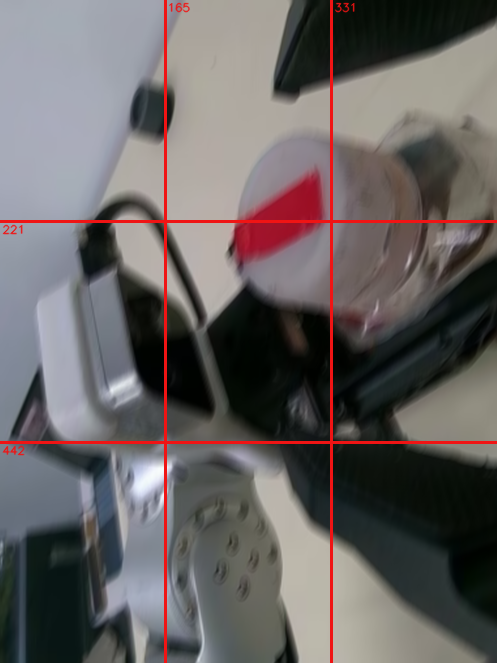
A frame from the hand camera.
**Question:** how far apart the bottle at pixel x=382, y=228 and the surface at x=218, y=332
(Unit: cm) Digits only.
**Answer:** 10.3

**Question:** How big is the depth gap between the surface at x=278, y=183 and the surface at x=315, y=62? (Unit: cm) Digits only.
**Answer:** 2.6

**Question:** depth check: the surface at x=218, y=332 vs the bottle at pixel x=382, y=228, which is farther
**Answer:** surface at x=218, y=332

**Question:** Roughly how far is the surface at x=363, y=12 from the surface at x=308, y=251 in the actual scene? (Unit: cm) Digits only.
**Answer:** 4.6

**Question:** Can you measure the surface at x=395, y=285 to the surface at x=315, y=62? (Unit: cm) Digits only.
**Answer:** 5.2

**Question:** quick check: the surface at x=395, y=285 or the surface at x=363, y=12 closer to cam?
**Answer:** surface at x=363, y=12

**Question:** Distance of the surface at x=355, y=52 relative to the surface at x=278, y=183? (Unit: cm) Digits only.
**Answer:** 3.5

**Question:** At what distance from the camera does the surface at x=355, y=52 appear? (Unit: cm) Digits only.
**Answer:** 8.7

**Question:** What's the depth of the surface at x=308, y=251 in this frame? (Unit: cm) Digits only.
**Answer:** 10.9

